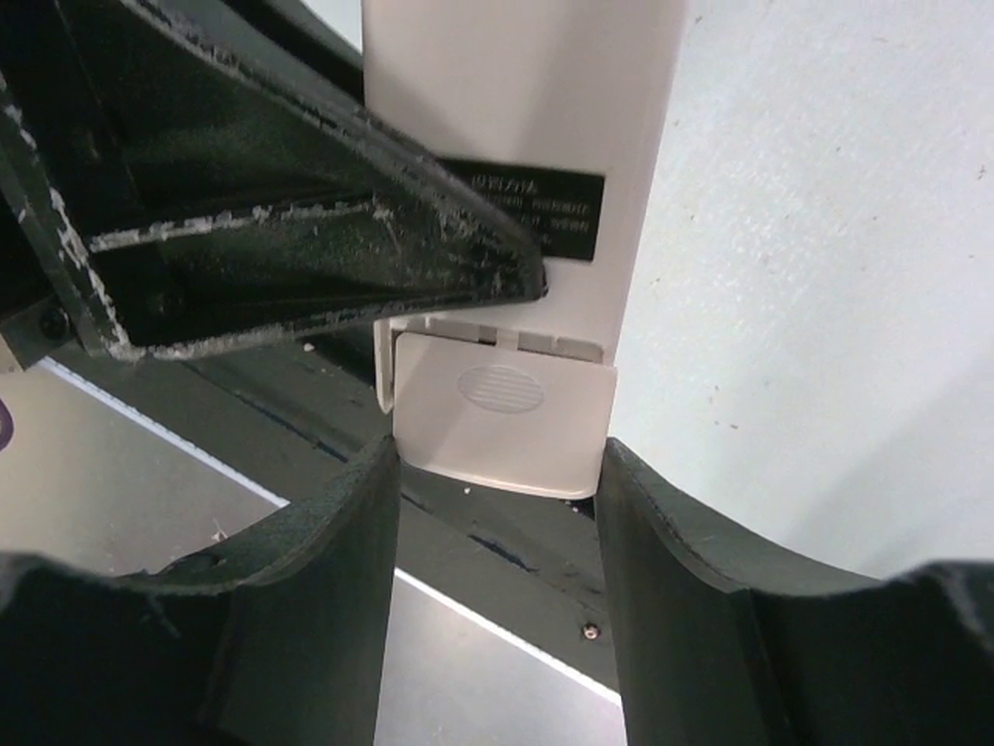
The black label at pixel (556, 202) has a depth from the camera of 110 mm.
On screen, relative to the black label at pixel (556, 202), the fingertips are lower.
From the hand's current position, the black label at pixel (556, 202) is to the right.
